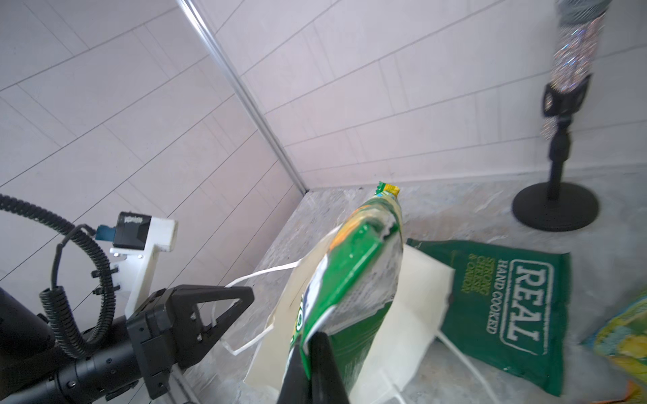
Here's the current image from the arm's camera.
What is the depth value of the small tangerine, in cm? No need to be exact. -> Not in the image.
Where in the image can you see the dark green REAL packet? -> (507, 307)
